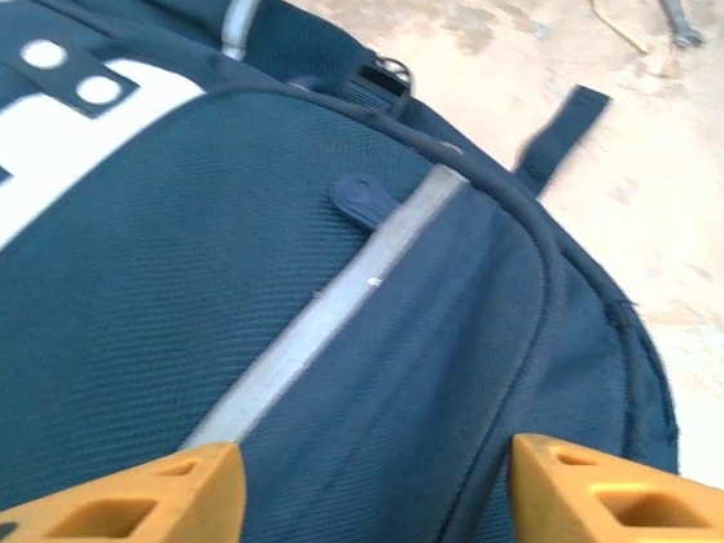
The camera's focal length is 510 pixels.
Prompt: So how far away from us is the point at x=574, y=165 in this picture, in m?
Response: Somewhere near 0.304 m.

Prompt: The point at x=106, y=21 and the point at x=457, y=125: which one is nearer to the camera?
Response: The point at x=106, y=21 is closest.

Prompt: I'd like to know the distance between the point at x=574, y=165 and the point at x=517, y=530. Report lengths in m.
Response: It's about 0.262 m.

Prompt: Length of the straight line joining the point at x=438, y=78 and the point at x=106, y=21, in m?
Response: It's about 0.206 m.

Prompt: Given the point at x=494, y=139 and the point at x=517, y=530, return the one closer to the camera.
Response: The point at x=517, y=530 is closer to the camera.

